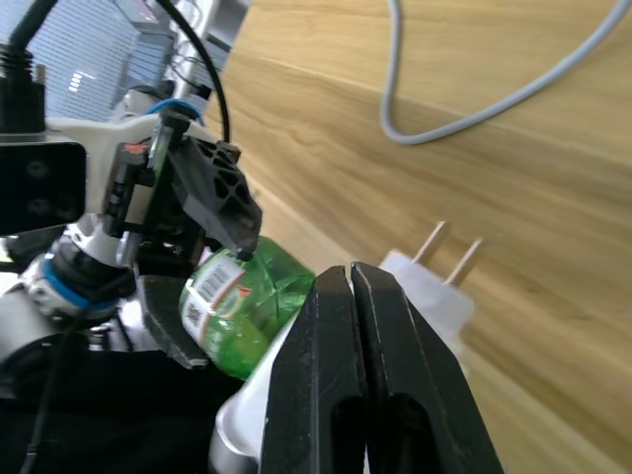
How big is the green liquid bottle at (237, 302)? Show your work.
True size ≈ 5.0 cm
Endpoints: (202, 348), (280, 248)
Apparent size = √((280 − 202)² + (348 − 248)²) = 127 px
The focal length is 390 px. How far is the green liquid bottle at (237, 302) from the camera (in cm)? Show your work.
Depth = focal length × true size / apparent size = 390 × 5.0 / 127 = 15.4 cm
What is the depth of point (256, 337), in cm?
14.4
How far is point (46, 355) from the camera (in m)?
0.263
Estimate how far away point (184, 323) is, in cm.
15.6
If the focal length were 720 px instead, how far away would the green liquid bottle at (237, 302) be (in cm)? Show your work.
Depth = focal length × true size / apparent size = 720 × 5.0 / 127 = 28.3 cm
